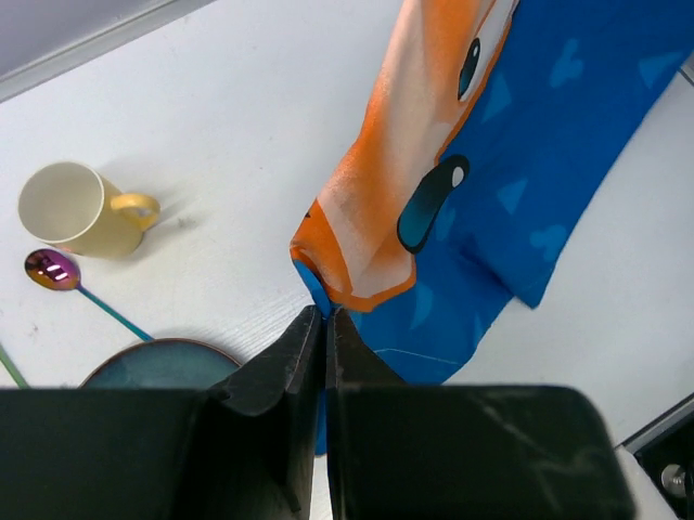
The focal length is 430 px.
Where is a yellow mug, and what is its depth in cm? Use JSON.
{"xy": [73, 210], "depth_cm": 40.6}
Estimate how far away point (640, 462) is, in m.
0.413
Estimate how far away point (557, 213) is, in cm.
45.5
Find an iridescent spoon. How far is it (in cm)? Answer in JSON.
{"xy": [49, 268], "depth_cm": 44.3}
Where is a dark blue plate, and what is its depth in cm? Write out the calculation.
Location: (159, 363)
Endpoints: (103, 364), (238, 364)
Apparent span = 238 - 103 = 135 px
Actual span ≈ 13.4 cm
Distance = focal length * actual span / apparent span = 430 * 13.4 / 135 = 42.7 cm
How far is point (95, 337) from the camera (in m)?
0.449
